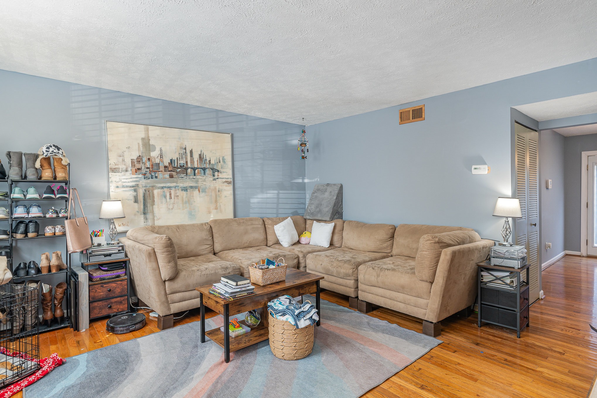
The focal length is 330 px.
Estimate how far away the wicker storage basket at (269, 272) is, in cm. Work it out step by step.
Edge pixels: (250, 276), (287, 266)
Actual size ≈ 32.1 cm
Size in the image = sqrt((287 - 250)^2 + (276 - 266)^2) = 38 px
Depth = focal length * actual size / size in the image = 330 * 32.1 / 38 = 278.8 cm
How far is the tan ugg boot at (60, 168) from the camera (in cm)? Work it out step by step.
Edge pixels: (59, 157), (62, 180)
Actual size ≈ 22.4 cm
Size in the image = sqrt((62 - 59)^2 + (180 - 157)^2) = 23 px
Depth = focal length * actual size / size in the image = 330 * 22.4 / 23 = 321.4 cm
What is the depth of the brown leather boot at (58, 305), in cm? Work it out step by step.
Edge pixels: (62, 282), (59, 324)
Actual size ≈ 39.6 cm
Size in the image = sqrt((62 - 59)^2 + (324 - 282)^2) = 42 px
Depth = focal length * actual size / size in the image = 330 * 39.6 / 42 = 311.1 cm
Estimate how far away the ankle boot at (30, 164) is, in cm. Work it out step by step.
Edge pixels: (30, 152), (31, 179)
Actual size ≈ 24.7 cm
Size in the image = sqrt((31 - 30)^2 + (179 - 152)^2) = 27 px
Depth = focal length * actual size / size in the image = 330 * 24.7 / 27 = 301.9 cm
